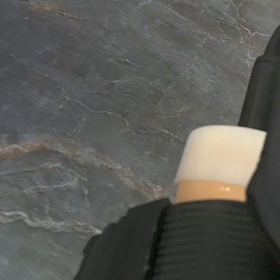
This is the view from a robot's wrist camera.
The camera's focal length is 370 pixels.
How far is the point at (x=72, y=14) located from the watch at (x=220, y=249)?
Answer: 0.26 m
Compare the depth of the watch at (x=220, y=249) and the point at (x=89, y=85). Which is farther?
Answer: the point at (x=89, y=85)
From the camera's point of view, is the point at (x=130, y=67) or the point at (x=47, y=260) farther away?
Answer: the point at (x=130, y=67)
